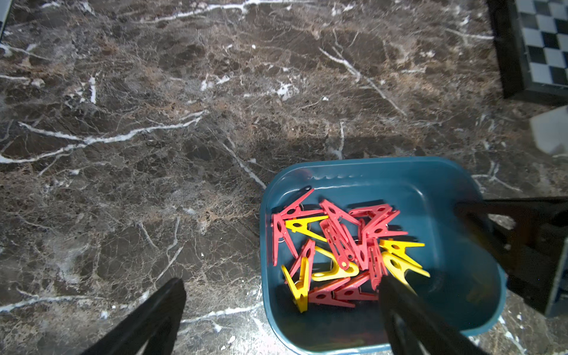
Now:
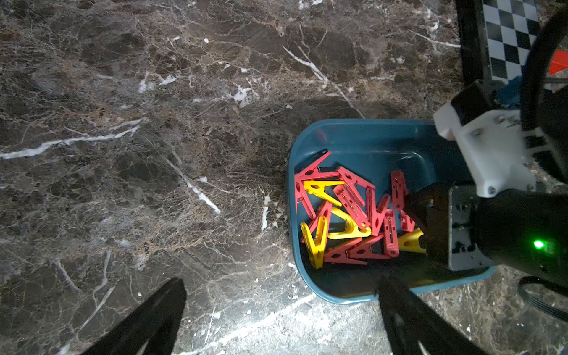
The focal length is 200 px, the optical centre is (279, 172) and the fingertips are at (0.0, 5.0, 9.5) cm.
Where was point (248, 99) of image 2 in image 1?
[290, 93]
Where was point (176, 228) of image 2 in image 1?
[231, 201]
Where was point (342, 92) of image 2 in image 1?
[374, 85]
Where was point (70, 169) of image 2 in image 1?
[150, 151]
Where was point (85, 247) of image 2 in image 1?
[161, 213]
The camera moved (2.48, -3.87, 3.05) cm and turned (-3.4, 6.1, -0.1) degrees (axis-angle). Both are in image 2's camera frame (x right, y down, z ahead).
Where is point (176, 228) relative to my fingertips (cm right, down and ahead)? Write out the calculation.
In image 1: (231, 201)
Lens distortion: small
Corrected for the turn = (231, 201) rotated by (3.4, -6.1, 0.1) degrees = (208, 190)
Parallax in y = 190 - 228 = -38 px
Pixels from centre = 190 - 172 = 18 px
Depth = (focal length * move down - pixels from centre * move ahead) / parallax = (200 * (-3.87) - 18 * 3.05) / (-38) = (-774 - 54.9) / (-38) = -828.9 / (-38) = 21.8 cm
Right of the camera ~ -11.2 cm
Down from the camera ~ 5.8 cm
From the fingertips = (right, down, depth) - fingertips = (-11.2, 5.8, 21.8) - (0.0, 5.0, 9.5) = (-11.2, 0.8, 12.3) cm
If I closed now, would that point be between the fingertips? no
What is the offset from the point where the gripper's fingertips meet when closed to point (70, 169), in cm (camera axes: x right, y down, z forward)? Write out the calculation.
In image 1: (150, 151)
Lens distortion: small
Corrected for the turn = (150, 151) rotated by (3.4, -6.1, 0.1) degrees = (116, 136)
Parallax in x = 116 - 70 = 46 px
Pixels from centre = 116 - 279 = -163 px
Depth = (focal length * move right - pixels from centre * move ahead) / parallax = (200 * 2.48 - (-163) * 3.05) / 46 = (496 - (-497.15)) / 46 = 993.15 / 46 = 21.6 cm
Right of the camera = (x - centre x) * depth / focal length = (70 - 279) * 21.6 / 200 = -22.6 cm
Down from the camera = (y - centre y) * depth / focal length = (169 - 172) * 21.6 / 200 = -0.3 cm
From the fingertips = (right, down, depth) - fingertips = (-22.6, -0.3, 21.6) - (0.0, 5.0, 9.5) = (-22.6, -5.3, 12.1) cm
If I closed now, would that point be between the fingertips? no
